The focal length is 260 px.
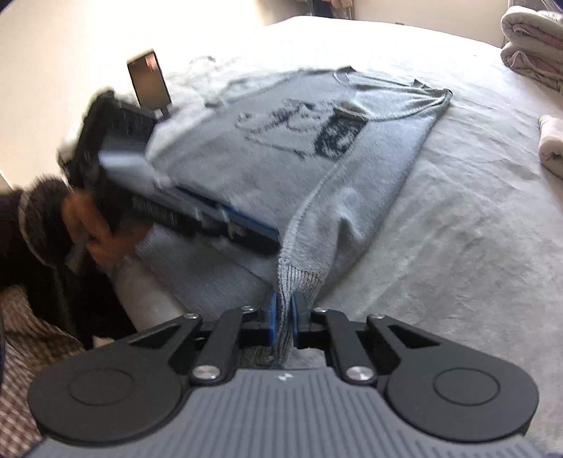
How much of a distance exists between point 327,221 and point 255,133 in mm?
221

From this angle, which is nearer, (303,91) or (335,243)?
(335,243)

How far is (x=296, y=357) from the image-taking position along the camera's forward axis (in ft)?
0.486

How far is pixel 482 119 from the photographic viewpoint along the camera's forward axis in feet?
1.035

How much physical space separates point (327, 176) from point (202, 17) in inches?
83.12

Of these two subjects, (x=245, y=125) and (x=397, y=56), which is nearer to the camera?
(x=245, y=125)

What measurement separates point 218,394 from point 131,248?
0.671 ft

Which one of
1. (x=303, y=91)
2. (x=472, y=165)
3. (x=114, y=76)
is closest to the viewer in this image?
(x=472, y=165)

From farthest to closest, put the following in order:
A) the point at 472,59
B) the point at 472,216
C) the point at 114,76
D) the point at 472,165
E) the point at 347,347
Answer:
the point at 114,76 > the point at 472,59 > the point at 472,165 > the point at 472,216 > the point at 347,347

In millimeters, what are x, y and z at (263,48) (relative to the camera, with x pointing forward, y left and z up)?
(849, 80, 734)

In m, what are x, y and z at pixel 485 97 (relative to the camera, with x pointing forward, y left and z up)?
(0.366, -0.416, 0.282)

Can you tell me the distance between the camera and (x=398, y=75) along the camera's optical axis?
46.5 centimetres

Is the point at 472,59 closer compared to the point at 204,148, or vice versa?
the point at 204,148

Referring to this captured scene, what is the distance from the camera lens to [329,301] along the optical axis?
0.635 feet

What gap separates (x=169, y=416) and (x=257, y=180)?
27.6 cm

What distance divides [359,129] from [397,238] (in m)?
0.187

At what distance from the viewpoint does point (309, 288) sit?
0.534 feet

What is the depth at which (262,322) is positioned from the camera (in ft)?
0.319

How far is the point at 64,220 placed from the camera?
0.203 meters

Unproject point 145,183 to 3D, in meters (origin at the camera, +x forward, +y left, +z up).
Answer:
(0.160, 0.095, 0.035)

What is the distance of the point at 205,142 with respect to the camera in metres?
0.389

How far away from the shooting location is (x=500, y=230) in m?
0.192

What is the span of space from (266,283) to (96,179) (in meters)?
0.158
